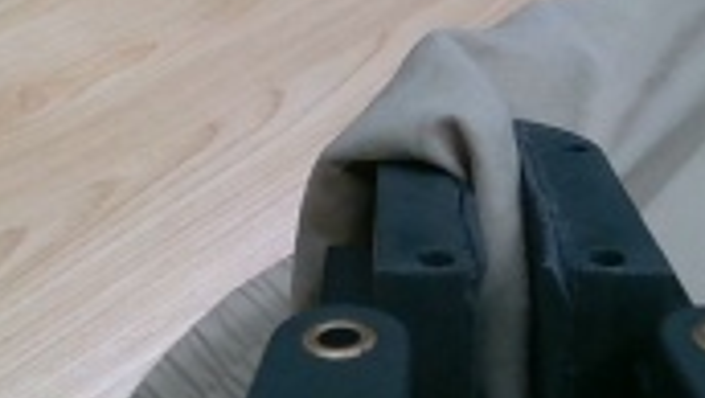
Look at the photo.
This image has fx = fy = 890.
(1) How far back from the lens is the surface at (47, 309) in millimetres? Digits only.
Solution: 294
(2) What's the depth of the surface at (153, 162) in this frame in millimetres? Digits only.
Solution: 342
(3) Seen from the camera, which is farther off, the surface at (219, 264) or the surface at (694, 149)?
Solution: surface at (219, 264)
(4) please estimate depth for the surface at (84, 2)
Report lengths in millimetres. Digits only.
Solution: 408
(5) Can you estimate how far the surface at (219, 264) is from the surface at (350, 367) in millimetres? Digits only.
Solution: 245
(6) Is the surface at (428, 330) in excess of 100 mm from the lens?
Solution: Nope
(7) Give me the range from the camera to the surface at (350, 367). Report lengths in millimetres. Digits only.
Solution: 70
